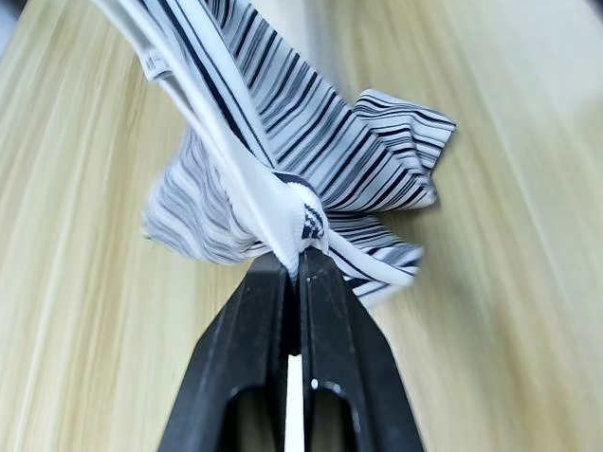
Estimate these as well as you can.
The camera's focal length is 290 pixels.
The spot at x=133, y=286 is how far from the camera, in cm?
It's 30.9 cm away.

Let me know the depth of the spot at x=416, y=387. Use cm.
18.1 cm from the camera.

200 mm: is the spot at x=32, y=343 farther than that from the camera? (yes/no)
yes

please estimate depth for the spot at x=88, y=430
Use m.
Depth: 0.260 m.

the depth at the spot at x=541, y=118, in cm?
The spot at x=541, y=118 sits about 21.6 cm away.

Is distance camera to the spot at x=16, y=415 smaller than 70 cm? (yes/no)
yes

